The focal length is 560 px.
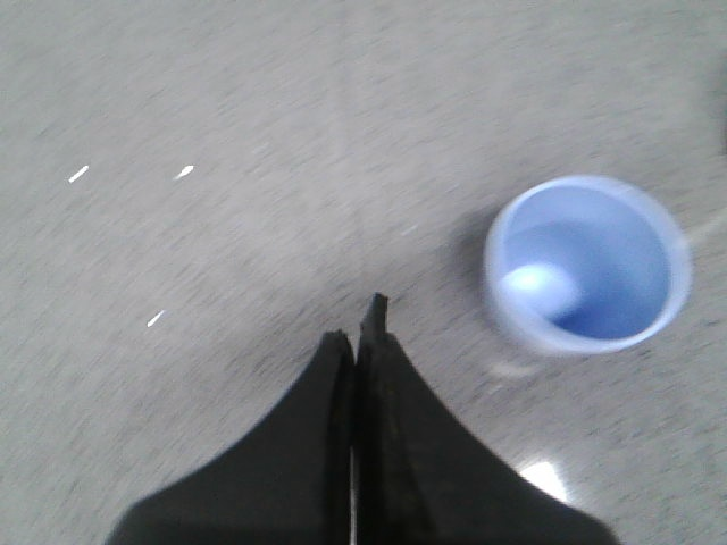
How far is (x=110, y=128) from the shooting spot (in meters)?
0.407

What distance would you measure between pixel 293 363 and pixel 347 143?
0.153 m

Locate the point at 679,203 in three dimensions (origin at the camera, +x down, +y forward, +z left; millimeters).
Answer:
(-27, 351, -197)

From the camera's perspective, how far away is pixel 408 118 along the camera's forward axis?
0.387m

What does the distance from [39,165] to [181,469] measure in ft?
0.784

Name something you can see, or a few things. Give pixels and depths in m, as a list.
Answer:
- blue cup [587, 265]: 0.306 m

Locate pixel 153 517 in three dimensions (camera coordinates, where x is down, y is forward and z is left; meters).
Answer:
(0.027, 0.056, 0.021)

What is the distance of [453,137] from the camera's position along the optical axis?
1.245 ft

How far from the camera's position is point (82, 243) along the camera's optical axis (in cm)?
38.2

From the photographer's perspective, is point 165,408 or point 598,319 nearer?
point 598,319

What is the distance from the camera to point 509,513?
0.200 ft

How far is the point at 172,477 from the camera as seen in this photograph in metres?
0.333

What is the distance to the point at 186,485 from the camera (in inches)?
2.51

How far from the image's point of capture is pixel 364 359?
117 millimetres

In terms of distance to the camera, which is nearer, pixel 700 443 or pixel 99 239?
pixel 700 443

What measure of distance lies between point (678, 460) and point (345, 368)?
0.283 m

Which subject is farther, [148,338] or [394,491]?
[148,338]

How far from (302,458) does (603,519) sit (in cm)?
29.7
